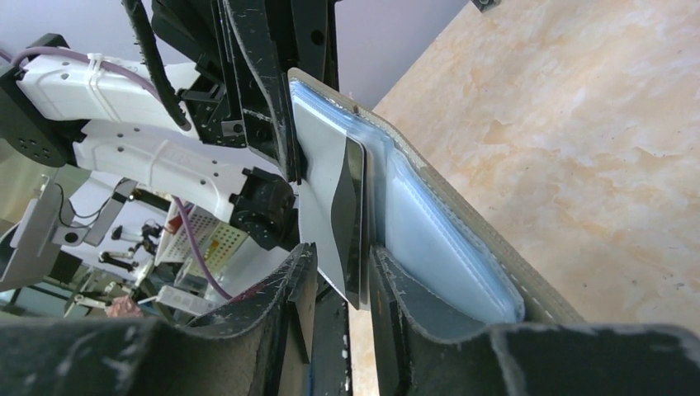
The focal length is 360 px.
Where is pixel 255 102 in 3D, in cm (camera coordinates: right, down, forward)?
(-5.7, -5.9, 21.5)

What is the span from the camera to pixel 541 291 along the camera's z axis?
8.4cm

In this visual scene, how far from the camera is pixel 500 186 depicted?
320mm

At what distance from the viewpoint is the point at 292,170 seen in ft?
0.542

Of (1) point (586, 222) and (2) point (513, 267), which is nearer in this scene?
(2) point (513, 267)

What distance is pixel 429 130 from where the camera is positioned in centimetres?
47.3

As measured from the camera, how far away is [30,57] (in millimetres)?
372

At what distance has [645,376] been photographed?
31mm

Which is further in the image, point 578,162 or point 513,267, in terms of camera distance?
point 578,162

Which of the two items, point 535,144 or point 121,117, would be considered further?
point 121,117

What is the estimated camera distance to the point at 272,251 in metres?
0.722

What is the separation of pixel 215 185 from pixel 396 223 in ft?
1.242

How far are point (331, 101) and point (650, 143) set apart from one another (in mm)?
227

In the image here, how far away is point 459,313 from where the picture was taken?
77mm

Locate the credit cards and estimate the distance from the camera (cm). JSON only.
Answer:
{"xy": [353, 206], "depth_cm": 13.8}

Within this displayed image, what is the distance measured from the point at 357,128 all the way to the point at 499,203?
9.01 inches

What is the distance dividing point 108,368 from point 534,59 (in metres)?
0.433

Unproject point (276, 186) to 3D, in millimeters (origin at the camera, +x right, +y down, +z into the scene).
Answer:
(-99, -18, 485)
